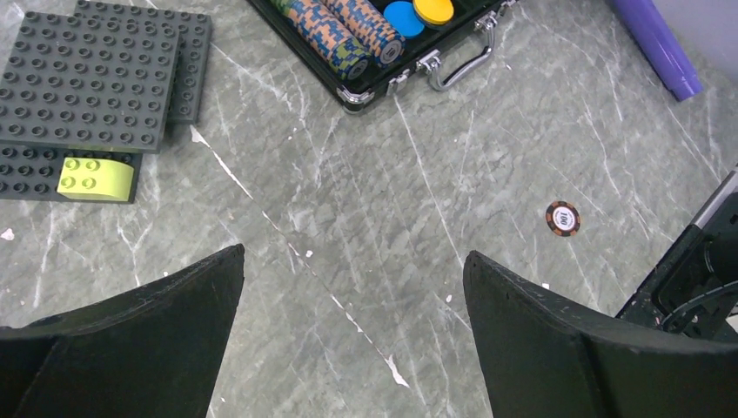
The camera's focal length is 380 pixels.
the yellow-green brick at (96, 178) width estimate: 4 centimeters.
